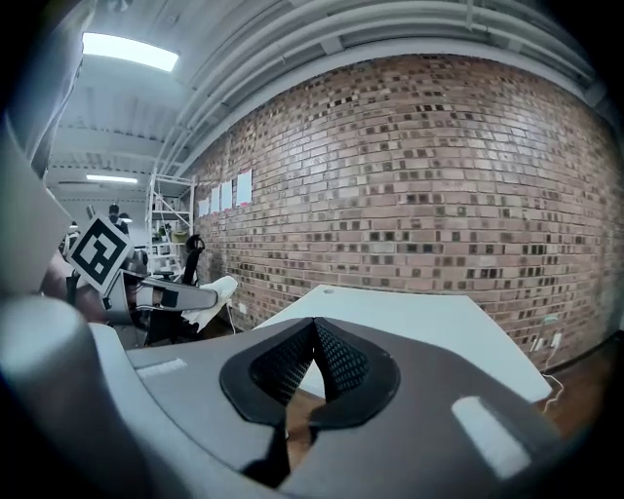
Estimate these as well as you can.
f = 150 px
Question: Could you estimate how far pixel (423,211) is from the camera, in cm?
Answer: 60.2 centimeters

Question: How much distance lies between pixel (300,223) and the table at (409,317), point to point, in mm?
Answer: 755 millimeters

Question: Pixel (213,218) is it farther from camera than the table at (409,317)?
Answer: yes

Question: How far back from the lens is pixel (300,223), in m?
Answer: 0.924 meters

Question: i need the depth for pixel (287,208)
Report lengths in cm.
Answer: 97.0 centimeters

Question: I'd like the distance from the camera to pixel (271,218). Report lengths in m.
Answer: 1.038 meters

